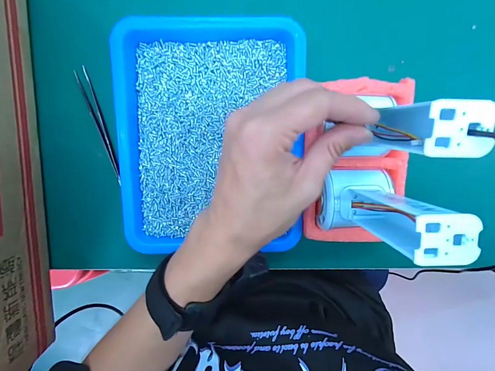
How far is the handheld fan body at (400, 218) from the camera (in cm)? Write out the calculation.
Edges: (323, 189), (480, 249)
Actual size across the line of sight: about 11.7 cm
Size in pixels = sqrt((480 - 323)^2 + (249 - 189)^2) = 168 px
Focal length: about 280 px
Depth = focal length * actual size / size in pixels = 280 * 11.7 / 168 = 19.5 cm
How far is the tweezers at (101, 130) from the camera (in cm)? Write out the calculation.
Edges: (75, 71), (120, 183)
Actual size across the line of sight: about 12.1 cm
Size in pixels = sqrt((120 - 75)^2 + (183 - 71)^2) = 121 px
Depth = focal length * actual size / size in pixels = 280 * 12.1 / 121 = 28.0 cm
